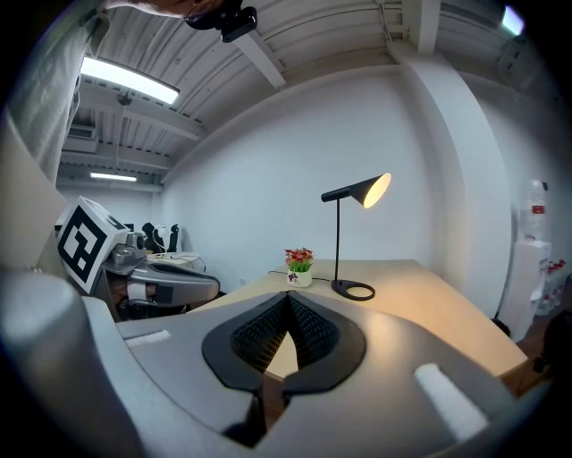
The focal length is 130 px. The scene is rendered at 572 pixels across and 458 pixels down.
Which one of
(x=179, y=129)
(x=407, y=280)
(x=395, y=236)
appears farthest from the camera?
(x=179, y=129)

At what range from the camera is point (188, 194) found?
2249mm

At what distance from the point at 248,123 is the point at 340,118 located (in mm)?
1196

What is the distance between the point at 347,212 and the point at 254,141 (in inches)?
52.98

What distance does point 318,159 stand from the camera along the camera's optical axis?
111.9cm

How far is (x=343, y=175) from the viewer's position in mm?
1025

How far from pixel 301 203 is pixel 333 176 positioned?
1.195ft

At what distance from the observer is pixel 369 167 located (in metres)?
0.93

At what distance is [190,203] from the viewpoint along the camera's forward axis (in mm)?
2193

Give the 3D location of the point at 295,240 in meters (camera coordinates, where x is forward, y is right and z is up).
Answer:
(1.238, 0.078, -0.127)

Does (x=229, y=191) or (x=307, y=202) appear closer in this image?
(x=307, y=202)

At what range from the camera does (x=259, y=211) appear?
1.43 meters

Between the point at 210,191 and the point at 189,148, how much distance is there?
1498mm

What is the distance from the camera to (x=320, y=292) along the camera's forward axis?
1.788 feet

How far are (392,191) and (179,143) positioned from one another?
395.1 cm

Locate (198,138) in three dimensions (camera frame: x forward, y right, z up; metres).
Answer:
(1.987, -1.643, 1.649)

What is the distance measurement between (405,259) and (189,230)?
310.1cm

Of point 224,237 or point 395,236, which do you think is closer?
point 395,236

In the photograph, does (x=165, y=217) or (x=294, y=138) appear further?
(x=165, y=217)

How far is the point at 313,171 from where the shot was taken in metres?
1.15

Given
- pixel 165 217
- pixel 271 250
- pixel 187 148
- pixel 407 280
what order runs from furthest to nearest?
pixel 165 217, pixel 187 148, pixel 271 250, pixel 407 280

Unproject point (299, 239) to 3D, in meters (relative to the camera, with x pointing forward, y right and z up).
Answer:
(1.217, 0.118, -0.116)

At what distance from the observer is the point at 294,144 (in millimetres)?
1221
